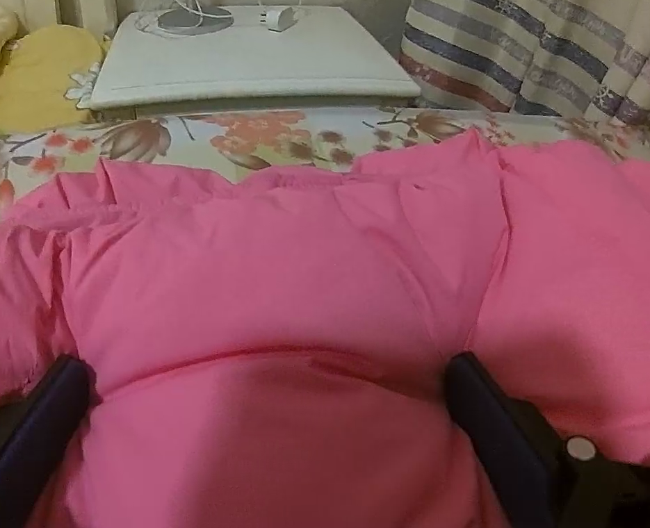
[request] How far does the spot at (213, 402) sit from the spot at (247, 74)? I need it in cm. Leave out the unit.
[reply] 61.4
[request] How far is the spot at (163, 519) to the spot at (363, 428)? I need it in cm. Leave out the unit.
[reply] 4.9
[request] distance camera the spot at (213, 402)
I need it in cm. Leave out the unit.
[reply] 9.1
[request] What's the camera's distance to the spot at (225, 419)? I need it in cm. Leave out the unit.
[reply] 8.8
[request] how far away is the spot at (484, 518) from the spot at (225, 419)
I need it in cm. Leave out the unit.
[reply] 6.5
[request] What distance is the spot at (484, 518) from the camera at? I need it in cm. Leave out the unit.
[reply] 8.4
